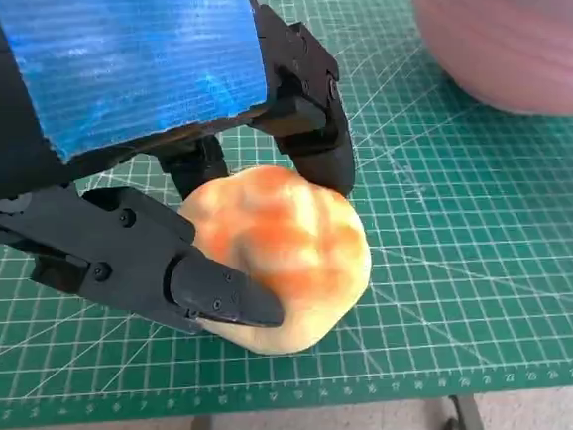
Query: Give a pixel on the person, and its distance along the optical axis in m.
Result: Person not visible.
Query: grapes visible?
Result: No.
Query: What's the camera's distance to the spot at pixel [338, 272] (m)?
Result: 0.134 metres.
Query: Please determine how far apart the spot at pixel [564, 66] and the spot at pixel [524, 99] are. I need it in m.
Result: 0.029 metres.
